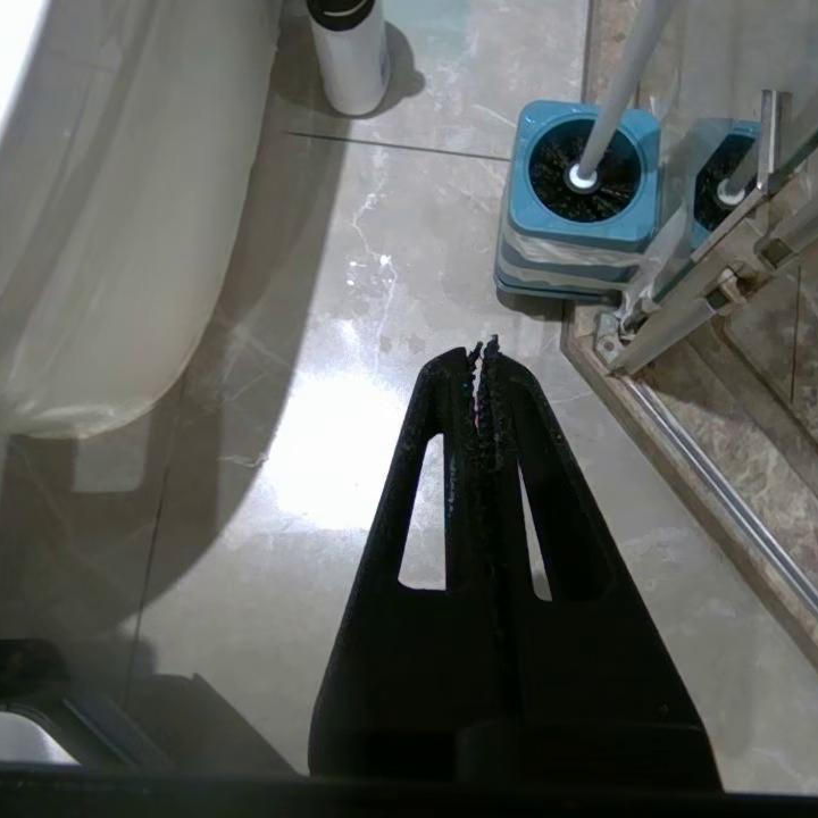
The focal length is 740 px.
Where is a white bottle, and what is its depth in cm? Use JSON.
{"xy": [350, 52], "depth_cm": 60.3}
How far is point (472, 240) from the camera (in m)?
0.68
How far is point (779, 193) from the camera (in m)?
0.32
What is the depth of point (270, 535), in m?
0.64
